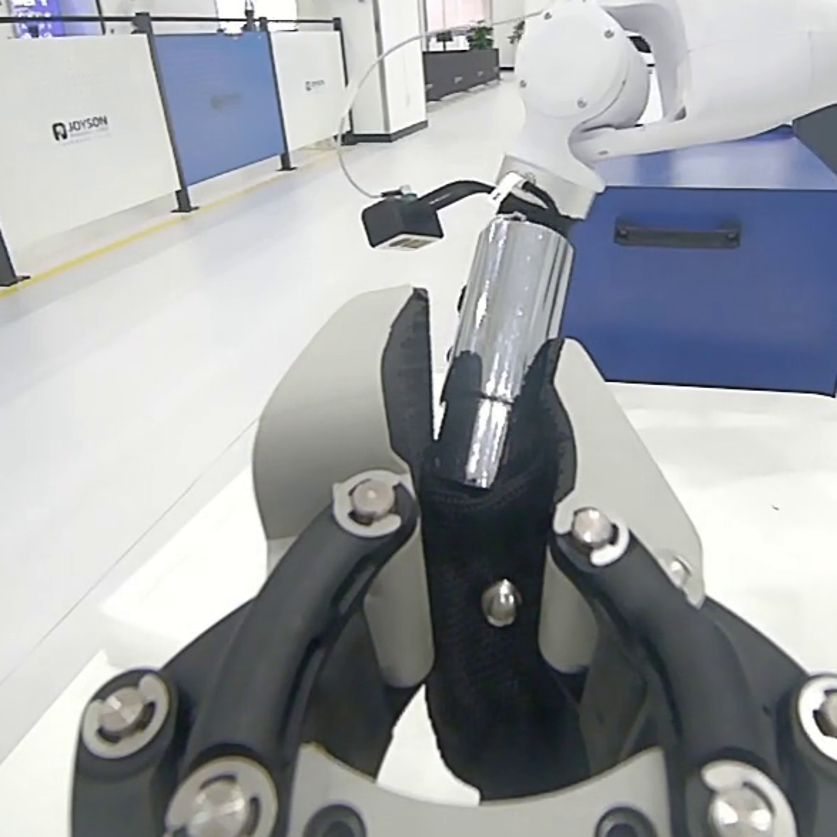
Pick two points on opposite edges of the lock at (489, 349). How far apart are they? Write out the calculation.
Real size ≈ 1.6 cm
Opposite edges: (453, 343), (533, 358)
Apparent size = sqrt((533 - 453)^2 + (358 - 343)^2) = 81 px
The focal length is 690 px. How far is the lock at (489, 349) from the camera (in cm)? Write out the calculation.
Distance = focal length * real size / apparent size = 690 * 1.6 / 81 = 13.6 cm
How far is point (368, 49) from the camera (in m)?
6.083
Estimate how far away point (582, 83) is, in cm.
44.4
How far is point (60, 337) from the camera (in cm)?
258.3
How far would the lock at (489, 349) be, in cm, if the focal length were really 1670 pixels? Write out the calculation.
Distance = focal length * real size / apparent size = 1670 * 1.6 / 81 = 33.0 cm
